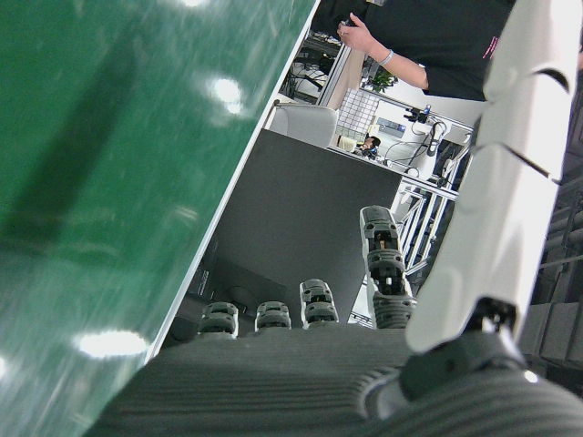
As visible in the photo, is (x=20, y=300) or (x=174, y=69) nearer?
(x=20, y=300)

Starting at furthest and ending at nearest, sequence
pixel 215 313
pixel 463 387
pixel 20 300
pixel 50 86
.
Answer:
pixel 215 313, pixel 20 300, pixel 50 86, pixel 463 387

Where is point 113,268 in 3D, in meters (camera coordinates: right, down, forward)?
(-0.074, 0.019, 0.175)

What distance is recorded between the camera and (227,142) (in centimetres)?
25.7

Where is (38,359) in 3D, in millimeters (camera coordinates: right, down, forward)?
(-88, 48, 146)

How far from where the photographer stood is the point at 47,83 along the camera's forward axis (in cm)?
9.9

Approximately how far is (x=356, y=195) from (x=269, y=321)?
0.418 metres

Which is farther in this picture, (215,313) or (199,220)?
(199,220)

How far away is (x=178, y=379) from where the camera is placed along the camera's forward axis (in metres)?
0.088

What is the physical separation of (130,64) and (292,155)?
0.506 meters

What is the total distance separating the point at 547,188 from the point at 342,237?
0.539 m

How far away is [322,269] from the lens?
622 mm

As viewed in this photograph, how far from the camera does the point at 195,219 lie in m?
0.256

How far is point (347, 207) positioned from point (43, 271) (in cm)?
50.6

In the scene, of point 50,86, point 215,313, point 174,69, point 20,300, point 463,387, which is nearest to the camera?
point 463,387

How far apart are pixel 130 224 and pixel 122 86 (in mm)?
64

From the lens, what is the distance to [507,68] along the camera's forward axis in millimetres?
82

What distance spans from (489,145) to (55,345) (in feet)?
0.510

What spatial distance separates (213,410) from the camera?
0.079 m

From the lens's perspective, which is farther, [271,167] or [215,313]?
[271,167]

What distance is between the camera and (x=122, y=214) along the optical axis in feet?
0.535

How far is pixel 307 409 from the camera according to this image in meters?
0.076

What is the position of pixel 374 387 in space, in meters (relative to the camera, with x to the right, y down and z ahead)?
(0.015, 0.031, 0.079)
